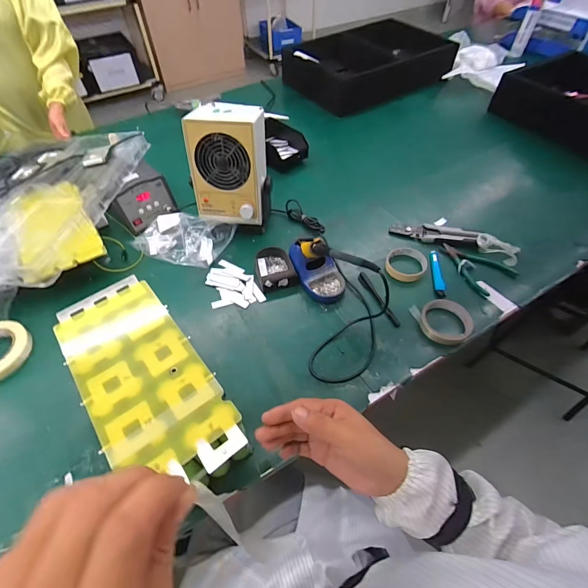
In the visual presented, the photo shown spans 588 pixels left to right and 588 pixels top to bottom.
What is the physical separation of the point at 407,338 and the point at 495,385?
97.2 cm

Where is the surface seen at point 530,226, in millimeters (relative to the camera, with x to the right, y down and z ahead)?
(634, -184, 913)

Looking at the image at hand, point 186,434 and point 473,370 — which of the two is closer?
point 186,434

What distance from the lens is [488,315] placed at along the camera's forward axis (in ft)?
2.08

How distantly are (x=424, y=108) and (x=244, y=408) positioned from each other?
1263mm

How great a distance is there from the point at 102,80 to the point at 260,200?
7.628ft

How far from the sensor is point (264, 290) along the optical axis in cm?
66.6

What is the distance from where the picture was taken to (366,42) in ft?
4.03

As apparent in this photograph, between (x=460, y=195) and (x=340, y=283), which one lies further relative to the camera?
(x=460, y=195)

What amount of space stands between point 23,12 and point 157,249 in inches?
35.82

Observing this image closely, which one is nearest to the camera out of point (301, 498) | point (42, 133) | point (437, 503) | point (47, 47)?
point (437, 503)

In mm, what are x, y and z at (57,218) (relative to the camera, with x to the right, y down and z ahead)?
(-497, -159, 692)

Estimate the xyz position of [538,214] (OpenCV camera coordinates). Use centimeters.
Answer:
(64.7, -21.2, 90.0)

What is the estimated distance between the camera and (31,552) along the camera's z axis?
0.13m

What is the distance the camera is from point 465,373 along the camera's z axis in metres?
1.42

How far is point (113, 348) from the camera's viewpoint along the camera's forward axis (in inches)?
17.44

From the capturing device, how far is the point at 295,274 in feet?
2.19

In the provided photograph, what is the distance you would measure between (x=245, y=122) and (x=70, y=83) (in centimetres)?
86.9

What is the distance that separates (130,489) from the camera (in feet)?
0.49

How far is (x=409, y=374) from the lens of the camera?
56.4cm

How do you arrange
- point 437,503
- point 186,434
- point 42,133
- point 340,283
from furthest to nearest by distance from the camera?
1. point 42,133
2. point 340,283
3. point 186,434
4. point 437,503

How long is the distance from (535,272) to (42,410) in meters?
1.08
